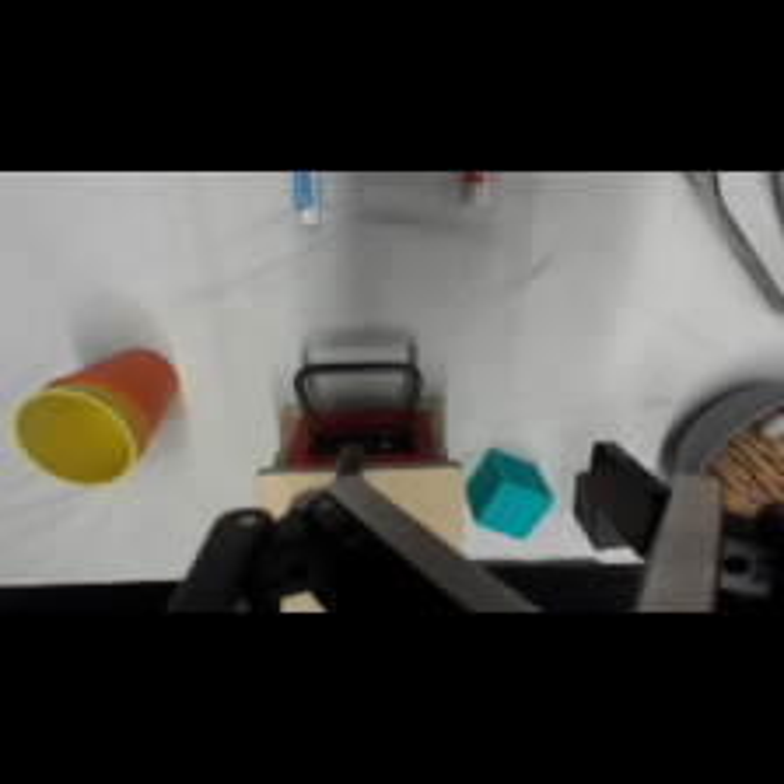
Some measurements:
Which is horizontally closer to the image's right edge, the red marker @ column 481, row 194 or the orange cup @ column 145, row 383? the red marker
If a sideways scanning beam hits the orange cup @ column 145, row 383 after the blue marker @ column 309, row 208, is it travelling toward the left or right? left
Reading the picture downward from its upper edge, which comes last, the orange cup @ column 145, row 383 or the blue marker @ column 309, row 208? the orange cup
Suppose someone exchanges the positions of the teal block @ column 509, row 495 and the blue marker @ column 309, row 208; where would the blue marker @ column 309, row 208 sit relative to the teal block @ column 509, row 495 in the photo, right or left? right
